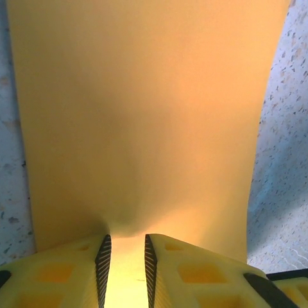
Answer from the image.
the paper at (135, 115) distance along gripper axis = 5 mm
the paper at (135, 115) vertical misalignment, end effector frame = up by 49 mm
